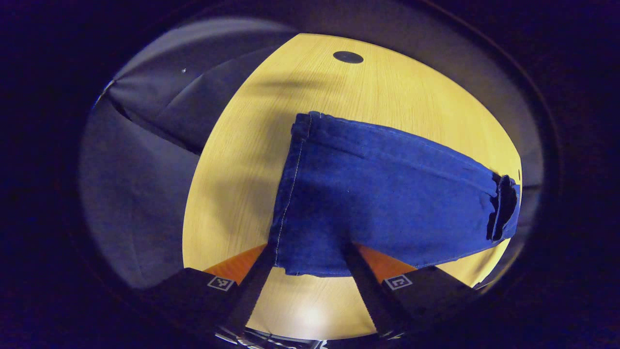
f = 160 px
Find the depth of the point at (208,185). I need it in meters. 0.151
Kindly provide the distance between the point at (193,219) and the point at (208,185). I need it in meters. 0.054
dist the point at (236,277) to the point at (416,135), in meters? 0.249
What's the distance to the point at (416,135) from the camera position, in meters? 0.160
